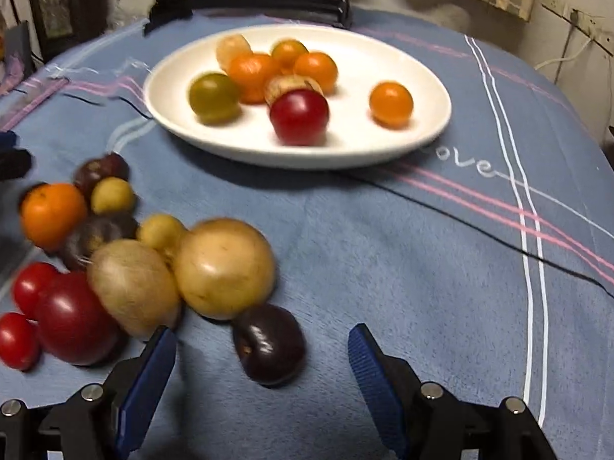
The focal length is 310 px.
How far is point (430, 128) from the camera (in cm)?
17.8
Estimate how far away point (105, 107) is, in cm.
25.7
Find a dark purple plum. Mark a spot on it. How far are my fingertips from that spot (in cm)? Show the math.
Where the fingertips would meet: pixel (266, 335), depth ≈ 12.9 cm
Dark purple plum: pixel (271, 345), depth ≈ 10.9 cm
Ahead = object depth - fingertip depth = 10.9 - 12.9 = -2.0 cm
Right of the fingertips ≈ 0.2 cm
Down from the fingertips ≈ -0.2 cm
Total distance = sqrt(ahead^2 + right^2 + down^2) = sqrt((-2.0)^2 + 0.2^2 + (-0.2)^2) = 2.0 cm
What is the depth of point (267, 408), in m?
0.113
